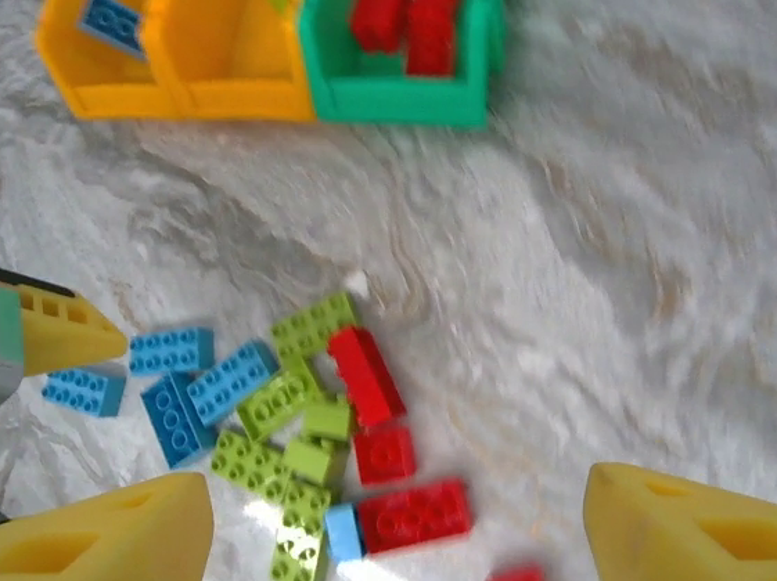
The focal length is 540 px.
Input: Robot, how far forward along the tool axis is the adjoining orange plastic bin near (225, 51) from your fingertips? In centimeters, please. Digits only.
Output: 42.0
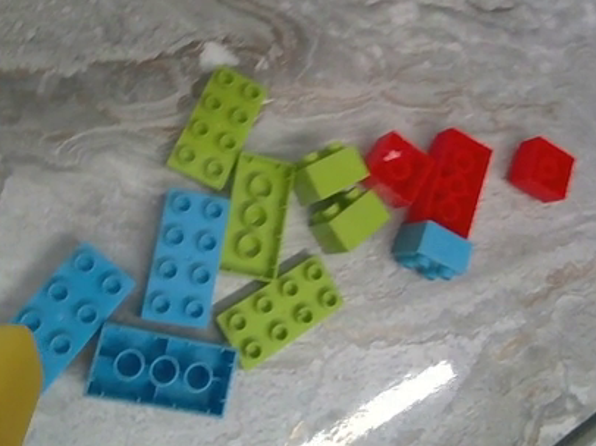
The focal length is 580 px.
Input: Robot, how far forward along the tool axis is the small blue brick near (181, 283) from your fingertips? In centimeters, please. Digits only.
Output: 15.0
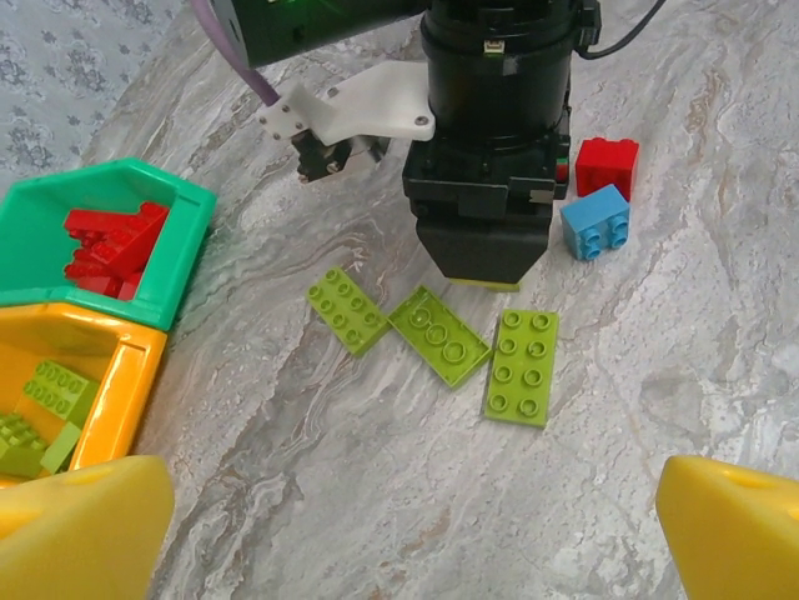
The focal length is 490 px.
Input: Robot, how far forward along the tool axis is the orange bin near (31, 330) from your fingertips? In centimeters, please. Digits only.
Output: 23.5
